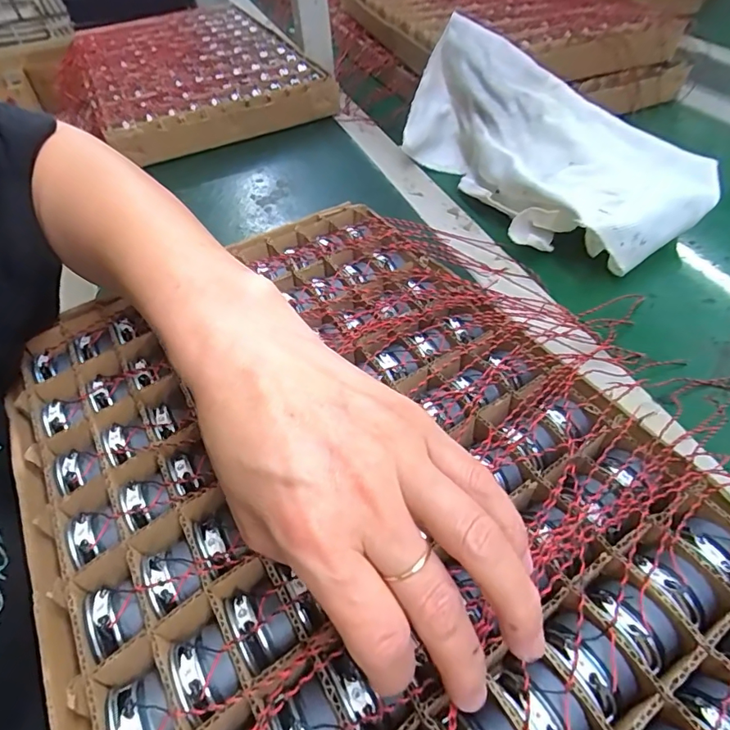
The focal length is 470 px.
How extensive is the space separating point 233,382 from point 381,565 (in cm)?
8.2

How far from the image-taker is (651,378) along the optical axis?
0.311 m

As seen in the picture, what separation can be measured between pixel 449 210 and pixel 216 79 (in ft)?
1.312

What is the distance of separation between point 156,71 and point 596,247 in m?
0.639

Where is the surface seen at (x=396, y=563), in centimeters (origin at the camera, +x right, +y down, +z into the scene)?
(1.0, 6.3, 15.2)

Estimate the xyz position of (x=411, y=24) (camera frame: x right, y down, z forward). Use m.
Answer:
(0.058, -0.422, 0.575)

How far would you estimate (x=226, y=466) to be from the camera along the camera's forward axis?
0.168 metres

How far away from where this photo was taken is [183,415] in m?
0.268

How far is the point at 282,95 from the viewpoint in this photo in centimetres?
57.4

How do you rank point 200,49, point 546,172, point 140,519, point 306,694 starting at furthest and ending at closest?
point 200,49, point 546,172, point 140,519, point 306,694

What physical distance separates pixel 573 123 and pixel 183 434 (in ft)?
1.348

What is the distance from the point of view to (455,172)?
50.4cm

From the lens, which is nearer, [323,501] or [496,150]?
[323,501]

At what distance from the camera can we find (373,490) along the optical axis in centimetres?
15.2

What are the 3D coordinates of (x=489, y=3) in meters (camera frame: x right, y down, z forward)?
(0.166, -0.483, 0.620)

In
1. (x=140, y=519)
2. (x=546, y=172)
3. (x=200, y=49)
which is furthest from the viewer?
(x=200, y=49)

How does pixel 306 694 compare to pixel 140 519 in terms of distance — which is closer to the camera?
pixel 306 694

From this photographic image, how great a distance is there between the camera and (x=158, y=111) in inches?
22.33

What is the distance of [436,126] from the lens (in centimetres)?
51.1

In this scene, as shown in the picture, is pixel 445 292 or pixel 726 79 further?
pixel 726 79

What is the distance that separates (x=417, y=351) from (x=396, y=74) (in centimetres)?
53.7

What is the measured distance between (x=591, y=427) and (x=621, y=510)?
0.148ft

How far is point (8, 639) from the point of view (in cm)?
21.3
